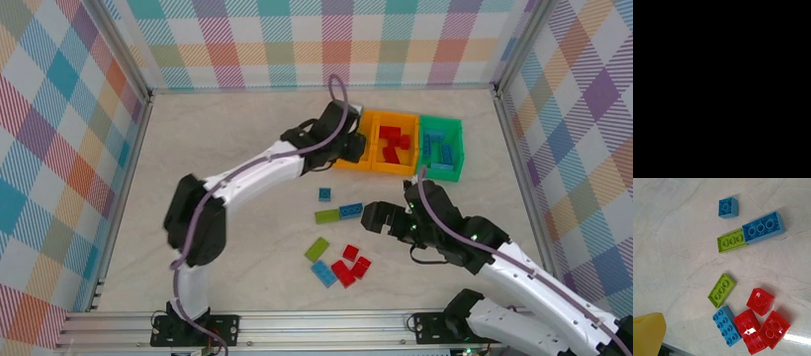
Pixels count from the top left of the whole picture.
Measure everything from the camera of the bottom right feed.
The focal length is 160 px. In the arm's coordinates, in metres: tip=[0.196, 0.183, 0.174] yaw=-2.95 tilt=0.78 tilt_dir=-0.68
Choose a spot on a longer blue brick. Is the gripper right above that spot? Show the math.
Longer blue brick: pixel (763, 228)
Where the gripper would land: (801, 294)
Gap right in the picture ≈ -0.046 m
Gap up in the picture ≈ 0.103 m
Picture right, in the arm's axes = (cos(yaw), sin(yaw)) = (cos(-2.95), sin(-2.95)) = (-0.982, -0.190)
Picture up, in the arm's axes = (-sin(yaw), cos(yaw)) = (0.190, -0.982)
Move = gap right × picture right + gap up × picture up = -0.046 × (-0.982, -0.190) + 0.103 × (0.190, -0.982) = (0.065, -0.092) m
New position = tip + move = (0.196, 0.183) + (0.065, -0.092) = (0.261, 0.091) m
Length of the move = √(0.065² + (-0.092)²) = 0.113 m
Lined up (within 0.02 m)? 0.113 ≥ 0.02, so no
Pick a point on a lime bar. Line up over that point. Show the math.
Lime bar: pixel (731, 241)
Where the gripper would land: (801, 294)
Gap right in the picture ≈ -0.119 m
Gap up in the picture ≈ 0.095 m
Picture right, in the arm's axes = (cos(yaw), sin(yaw)) = (cos(-2.95), sin(-2.95)) = (-0.982, -0.190)
Picture up, in the arm's axes = (-sin(yaw), cos(yaw)) = (0.190, -0.982)
Move = gap right × picture right + gap up × picture up = -0.119 × (-0.982, -0.190) + 0.095 × (0.190, -0.982) = (0.135, -0.071) m
New position = tip + move = (0.196, 0.183) + (0.135, -0.071) = (0.331, 0.112) m
Length of the move = √(0.135² + (-0.071)²) = 0.153 m
Already lined up (within 0.02 m)? 0.153 ≥ 0.02, so no
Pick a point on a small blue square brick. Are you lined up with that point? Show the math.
Small blue square brick: pixel (728, 207)
Where the gripper would land: (801, 294)
Gap right in the picture ≈ -0.114 m
Gap up in the picture ≈ 0.156 m
Picture right, in the arm's axes = (cos(yaw), sin(yaw)) = (cos(-2.95), sin(-2.95)) = (-0.982, -0.190)
Picture up, in the arm's axes = (-sin(yaw), cos(yaw)) = (0.190, -0.982)
Move = gap right × picture right + gap up × picture up = -0.114 × (-0.982, -0.190) + 0.156 × (0.190, -0.982) = (0.142, -0.132) m
New position = tip + move = (0.196, 0.183) + (0.142, -0.132) = (0.338, 0.051) m
Length of the move = √(0.142² + (-0.132)²) = 0.194 m
Lined up (within 0.02 m)? 0.194 ≥ 0.02, so no
